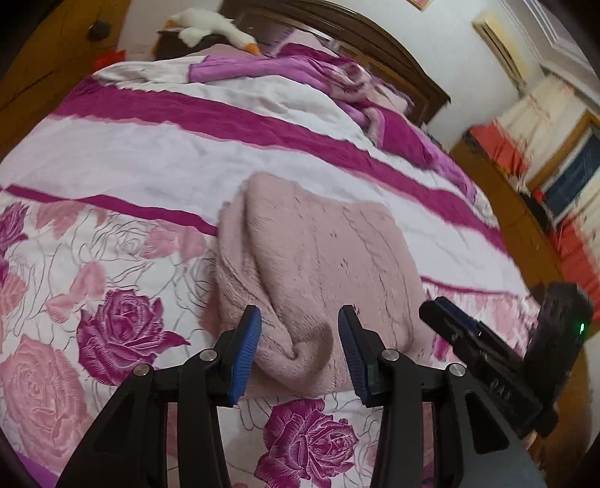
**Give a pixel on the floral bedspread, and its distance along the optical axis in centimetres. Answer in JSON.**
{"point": [113, 319], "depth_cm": 12.9}

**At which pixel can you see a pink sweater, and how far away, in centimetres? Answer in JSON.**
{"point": [323, 263], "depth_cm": 19.0}

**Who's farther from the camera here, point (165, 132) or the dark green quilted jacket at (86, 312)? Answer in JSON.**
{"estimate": null}

